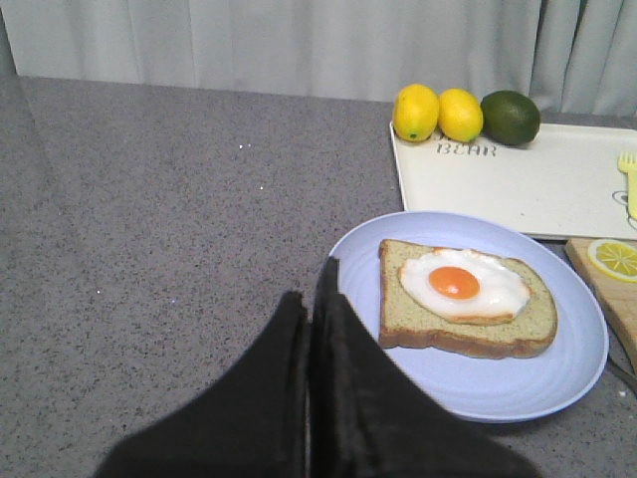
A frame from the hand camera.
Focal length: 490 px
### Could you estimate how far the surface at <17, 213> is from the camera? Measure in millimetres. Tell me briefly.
About 506 mm.

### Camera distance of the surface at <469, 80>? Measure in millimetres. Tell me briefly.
Close to 760 mm.

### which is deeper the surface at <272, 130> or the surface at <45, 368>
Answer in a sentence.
I think the surface at <272, 130>.

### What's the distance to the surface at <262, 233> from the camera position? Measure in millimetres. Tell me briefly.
Depth: 500 mm.

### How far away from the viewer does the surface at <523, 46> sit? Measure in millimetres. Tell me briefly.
Looks like 717 mm.

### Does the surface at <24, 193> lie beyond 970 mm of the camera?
nope

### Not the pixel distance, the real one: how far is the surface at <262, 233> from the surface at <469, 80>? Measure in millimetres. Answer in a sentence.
The distance is about 452 mm.

